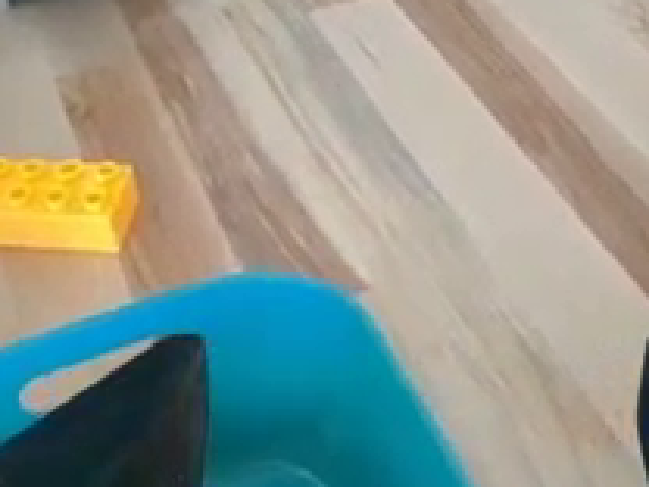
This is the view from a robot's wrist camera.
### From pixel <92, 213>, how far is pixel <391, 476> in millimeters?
Pixel <92, 213> and pixel <391, 476> sit about 176 millimeters from each other.

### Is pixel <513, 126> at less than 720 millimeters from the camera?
yes

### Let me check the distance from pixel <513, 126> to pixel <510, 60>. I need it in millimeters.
A straight line from pixel <513, 126> to pixel <510, 60> would be 49 millimeters long.

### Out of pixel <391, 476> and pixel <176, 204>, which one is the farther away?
Between pixel <391, 476> and pixel <176, 204>, the greater distance from the camera belongs to pixel <176, 204>.

